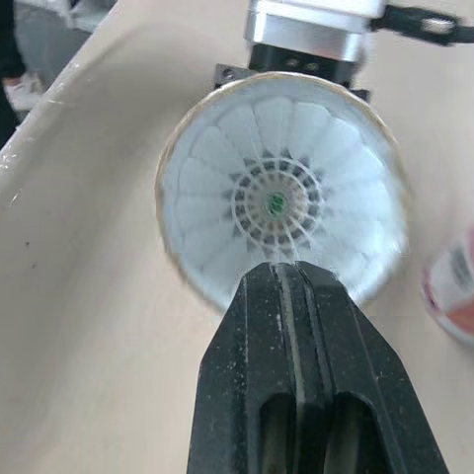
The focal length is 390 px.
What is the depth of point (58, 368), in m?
0.195
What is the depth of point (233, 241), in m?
0.134
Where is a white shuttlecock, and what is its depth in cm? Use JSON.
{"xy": [280, 168], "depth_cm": 13.7}
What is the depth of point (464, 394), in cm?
22.3
